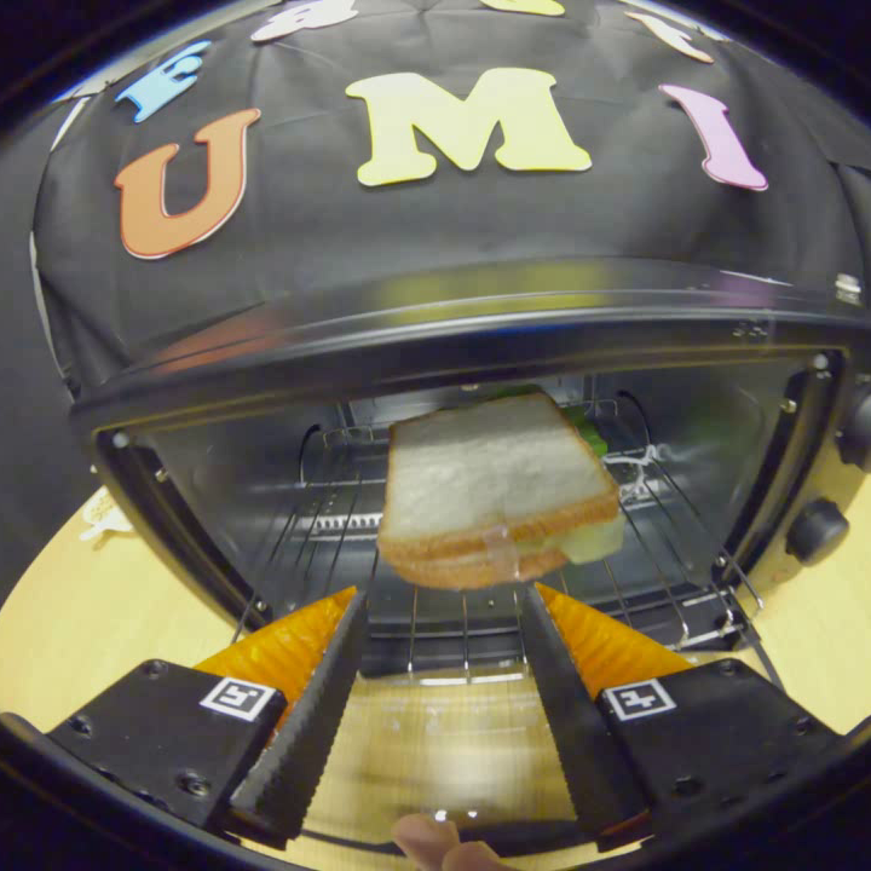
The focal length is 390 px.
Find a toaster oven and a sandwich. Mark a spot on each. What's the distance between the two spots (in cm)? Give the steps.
Toaster oven: pixel (323, 355), depth ≈ 7.8 cm
Sandwich: pixel (501, 488), depth ≈ 15.5 cm
Gap across the image ≈ 6.4 cm
Depth gap = 15.5 − 7.8 = 7.7 cm
Total distance = √(gap across the image² + depth gap²) = √(6.4² + 7.7²) = 10.0 cm
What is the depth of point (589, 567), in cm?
20.2
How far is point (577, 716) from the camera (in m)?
0.06
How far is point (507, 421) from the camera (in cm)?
20.1
